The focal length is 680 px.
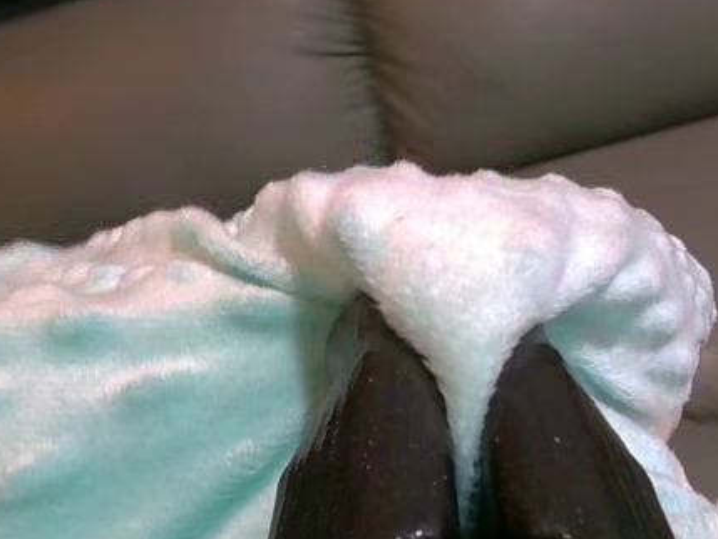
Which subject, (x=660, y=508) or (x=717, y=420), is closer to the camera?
(x=660, y=508)

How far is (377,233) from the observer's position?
0.088m

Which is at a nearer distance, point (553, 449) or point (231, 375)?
point (553, 449)

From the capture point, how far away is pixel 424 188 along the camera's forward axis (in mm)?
102

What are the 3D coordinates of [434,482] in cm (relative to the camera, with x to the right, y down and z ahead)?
(0.7, 1.9, 6.1)

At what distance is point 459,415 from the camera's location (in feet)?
0.228

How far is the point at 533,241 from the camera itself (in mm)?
88

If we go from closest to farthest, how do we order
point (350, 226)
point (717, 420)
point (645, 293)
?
1. point (350, 226)
2. point (645, 293)
3. point (717, 420)

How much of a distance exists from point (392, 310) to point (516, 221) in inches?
0.95

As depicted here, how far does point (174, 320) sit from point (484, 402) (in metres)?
0.058

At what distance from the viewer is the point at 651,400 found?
12.3cm

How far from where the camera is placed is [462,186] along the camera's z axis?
0.104 meters

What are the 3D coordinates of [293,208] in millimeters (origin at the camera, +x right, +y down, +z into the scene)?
(-10, -10, 111)

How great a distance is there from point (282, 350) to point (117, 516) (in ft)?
0.106

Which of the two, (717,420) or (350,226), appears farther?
(717,420)

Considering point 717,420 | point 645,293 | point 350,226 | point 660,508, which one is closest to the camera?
point 660,508

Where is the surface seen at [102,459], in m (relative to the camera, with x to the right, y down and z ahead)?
(-0.035, 0.026, 0.095)

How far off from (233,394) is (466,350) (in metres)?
0.045

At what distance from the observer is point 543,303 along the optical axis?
3.26 inches

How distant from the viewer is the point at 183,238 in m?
0.128

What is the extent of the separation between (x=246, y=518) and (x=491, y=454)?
1.66 inches

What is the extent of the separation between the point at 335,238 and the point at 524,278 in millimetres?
27

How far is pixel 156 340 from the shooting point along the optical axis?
10.7 cm
